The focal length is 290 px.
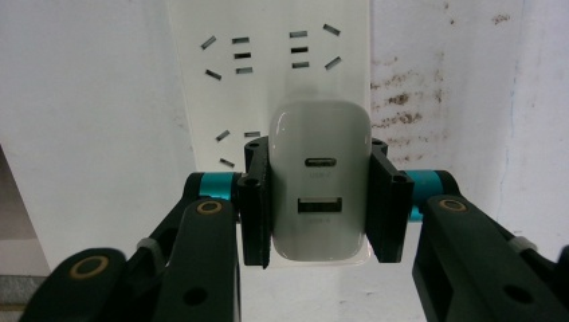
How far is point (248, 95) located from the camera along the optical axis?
0.434ft

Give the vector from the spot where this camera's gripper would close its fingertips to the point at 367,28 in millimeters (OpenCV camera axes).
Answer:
(26, -64, 9)

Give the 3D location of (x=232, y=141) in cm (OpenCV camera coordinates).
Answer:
(-2.4, -1.0, 13.9)

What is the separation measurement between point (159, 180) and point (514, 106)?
0.206 metres

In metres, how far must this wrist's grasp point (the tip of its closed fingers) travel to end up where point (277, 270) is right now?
0.105

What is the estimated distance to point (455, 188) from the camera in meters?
0.089

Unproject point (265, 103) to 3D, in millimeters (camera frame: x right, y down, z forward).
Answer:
(-8, -26, 133)

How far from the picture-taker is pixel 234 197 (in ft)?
0.298

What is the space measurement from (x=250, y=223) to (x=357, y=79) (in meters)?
0.080

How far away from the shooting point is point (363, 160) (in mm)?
96

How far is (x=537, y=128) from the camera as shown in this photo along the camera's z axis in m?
0.157

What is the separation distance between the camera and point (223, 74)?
0.427 feet

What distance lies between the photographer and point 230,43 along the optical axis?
126 millimetres

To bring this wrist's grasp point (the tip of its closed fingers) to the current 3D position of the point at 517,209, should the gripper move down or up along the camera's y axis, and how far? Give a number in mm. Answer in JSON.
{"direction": "down", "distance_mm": 21}

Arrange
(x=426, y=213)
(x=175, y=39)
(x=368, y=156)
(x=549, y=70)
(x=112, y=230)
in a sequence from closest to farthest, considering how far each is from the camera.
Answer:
1. (x=426, y=213)
2. (x=368, y=156)
3. (x=175, y=39)
4. (x=549, y=70)
5. (x=112, y=230)

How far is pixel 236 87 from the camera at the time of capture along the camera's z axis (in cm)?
13.2

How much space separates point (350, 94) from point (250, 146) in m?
0.052

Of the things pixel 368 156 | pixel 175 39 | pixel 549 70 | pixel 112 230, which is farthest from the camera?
pixel 112 230

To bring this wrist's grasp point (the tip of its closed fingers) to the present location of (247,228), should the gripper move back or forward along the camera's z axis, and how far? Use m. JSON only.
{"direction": "back", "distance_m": 0.026}

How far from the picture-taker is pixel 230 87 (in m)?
0.132

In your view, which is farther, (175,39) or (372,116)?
(372,116)

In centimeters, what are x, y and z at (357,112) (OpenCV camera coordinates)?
(2.4, -1.6, 9.3)

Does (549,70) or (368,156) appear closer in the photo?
(368,156)

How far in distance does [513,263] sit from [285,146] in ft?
0.207

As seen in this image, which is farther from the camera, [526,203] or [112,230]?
[112,230]

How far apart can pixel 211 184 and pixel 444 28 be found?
5.45 inches
